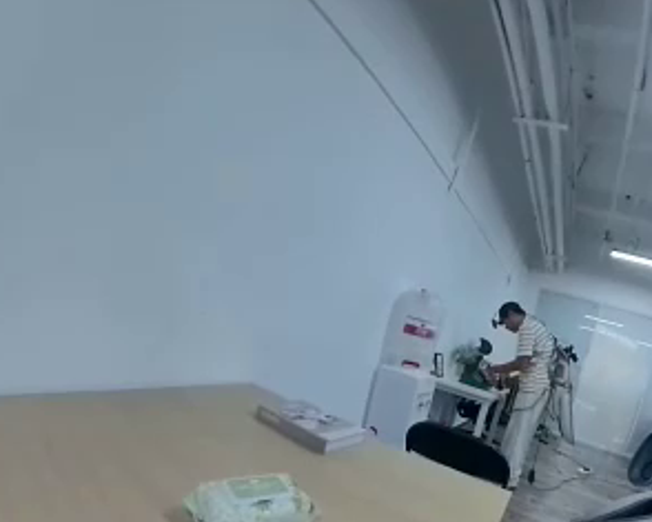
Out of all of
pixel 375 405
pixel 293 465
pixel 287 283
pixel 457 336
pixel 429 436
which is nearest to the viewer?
pixel 293 465

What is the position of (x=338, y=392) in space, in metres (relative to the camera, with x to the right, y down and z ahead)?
(0.035, 0.662, 1.685)

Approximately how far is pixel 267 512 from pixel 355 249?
1.365 metres

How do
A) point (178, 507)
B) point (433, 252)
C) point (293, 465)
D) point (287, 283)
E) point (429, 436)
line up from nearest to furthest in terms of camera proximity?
point (178, 507), point (293, 465), point (429, 436), point (287, 283), point (433, 252)

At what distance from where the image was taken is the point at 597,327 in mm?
3524

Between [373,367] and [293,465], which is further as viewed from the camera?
[373,367]

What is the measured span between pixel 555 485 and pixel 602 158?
3.825 meters

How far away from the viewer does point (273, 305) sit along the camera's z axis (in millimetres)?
1364

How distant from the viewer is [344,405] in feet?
5.692

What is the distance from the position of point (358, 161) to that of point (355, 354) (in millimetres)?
958

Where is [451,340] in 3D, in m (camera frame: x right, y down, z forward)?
(1.056, 0.665, 2.720)

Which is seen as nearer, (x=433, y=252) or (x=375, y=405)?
(x=375, y=405)

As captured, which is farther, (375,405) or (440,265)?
(440,265)

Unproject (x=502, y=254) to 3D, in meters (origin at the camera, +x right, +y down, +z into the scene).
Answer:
(1.928, -0.164, 3.499)

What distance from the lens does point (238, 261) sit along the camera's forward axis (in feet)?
4.045

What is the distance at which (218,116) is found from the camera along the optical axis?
3.645ft

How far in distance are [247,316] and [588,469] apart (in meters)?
3.931

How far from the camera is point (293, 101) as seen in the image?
4.298 ft

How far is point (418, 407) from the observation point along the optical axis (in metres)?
1.796

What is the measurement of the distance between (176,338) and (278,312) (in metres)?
0.416

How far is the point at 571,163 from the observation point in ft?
9.322

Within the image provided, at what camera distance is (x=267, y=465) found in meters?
0.651

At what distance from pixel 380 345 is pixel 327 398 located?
19.08 inches
